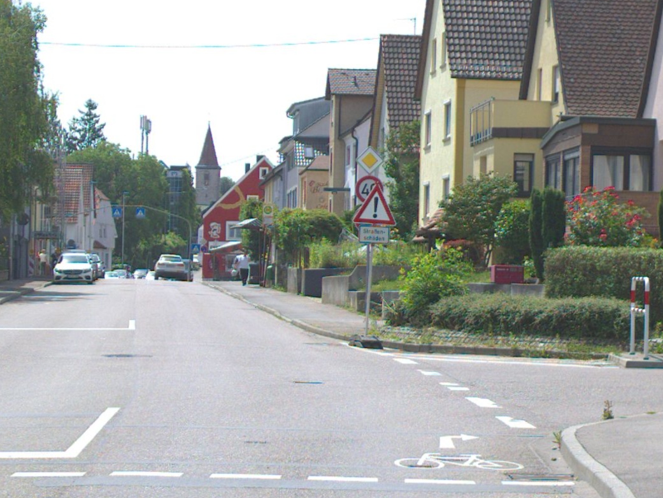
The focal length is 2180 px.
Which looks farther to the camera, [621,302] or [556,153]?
[556,153]

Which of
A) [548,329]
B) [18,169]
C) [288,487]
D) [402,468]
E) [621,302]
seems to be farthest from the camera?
[18,169]

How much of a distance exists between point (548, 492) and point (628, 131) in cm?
3949

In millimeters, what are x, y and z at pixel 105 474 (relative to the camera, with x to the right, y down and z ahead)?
(-1681, 1668, 16239)

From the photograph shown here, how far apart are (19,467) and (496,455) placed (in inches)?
166

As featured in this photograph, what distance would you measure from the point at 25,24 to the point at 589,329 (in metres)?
40.6

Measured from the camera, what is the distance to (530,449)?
63.1 feet

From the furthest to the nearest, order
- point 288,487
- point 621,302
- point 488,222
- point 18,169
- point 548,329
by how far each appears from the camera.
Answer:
point 18,169 → point 488,222 → point 621,302 → point 548,329 → point 288,487

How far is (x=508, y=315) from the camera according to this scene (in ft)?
126

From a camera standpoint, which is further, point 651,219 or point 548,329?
point 651,219

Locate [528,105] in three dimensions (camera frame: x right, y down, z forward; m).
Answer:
(6.14, -4.41, 67.75)

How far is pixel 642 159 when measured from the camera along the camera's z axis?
54620 mm

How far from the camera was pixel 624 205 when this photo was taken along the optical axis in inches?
1783

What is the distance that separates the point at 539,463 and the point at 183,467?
304cm

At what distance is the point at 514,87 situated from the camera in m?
79.9

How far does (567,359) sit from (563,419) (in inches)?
523

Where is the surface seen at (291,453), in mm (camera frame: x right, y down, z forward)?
(-337, 1703, 18274)

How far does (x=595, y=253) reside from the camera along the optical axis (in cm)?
4416

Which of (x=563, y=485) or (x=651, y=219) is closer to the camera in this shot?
(x=563, y=485)

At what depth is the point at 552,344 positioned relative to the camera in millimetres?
37404

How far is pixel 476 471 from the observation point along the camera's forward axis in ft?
56.6

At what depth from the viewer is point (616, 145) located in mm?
54514

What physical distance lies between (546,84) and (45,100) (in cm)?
1708
